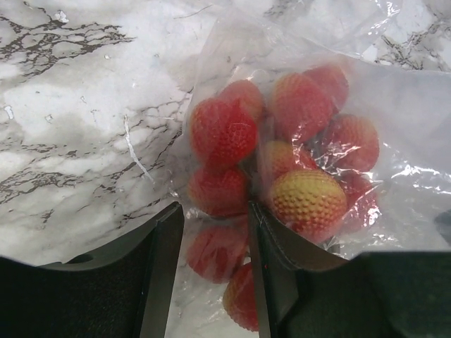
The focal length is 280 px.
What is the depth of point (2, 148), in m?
0.138
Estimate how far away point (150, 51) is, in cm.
17.3
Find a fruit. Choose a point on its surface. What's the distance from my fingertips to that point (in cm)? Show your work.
Where the fingertips would meet: pixel (214, 207), depth ≈ 14.9 cm
Fruit: pixel (307, 200), depth ≈ 12.4 cm
Forward = object depth - fingertip depth = 12.4 - 14.9 = -2.5 cm
Right of the fingertips ≈ 4.3 cm
Down from the fingertips ≈ -0.6 cm
Straight-line distance = √(forward² + right² + down²) = √((-2.5)² + 4.3² + (-0.6)²) = 5.0 cm
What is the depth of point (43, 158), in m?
0.146
